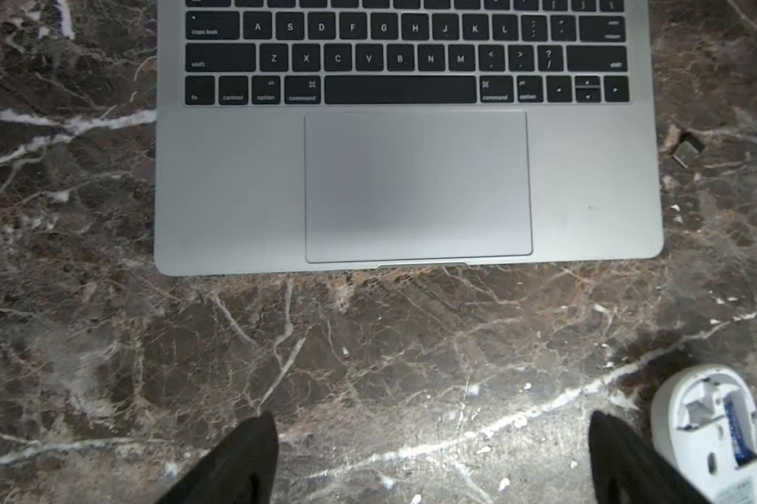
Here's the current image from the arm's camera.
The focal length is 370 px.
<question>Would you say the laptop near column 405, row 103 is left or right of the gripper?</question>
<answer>left</answer>
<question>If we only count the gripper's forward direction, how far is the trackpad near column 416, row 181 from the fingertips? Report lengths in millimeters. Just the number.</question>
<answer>149</answer>
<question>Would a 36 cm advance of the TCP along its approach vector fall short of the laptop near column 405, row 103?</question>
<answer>no</answer>
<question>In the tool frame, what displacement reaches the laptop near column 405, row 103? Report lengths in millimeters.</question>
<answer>16 to the left, 48 up, 169 forward</answer>
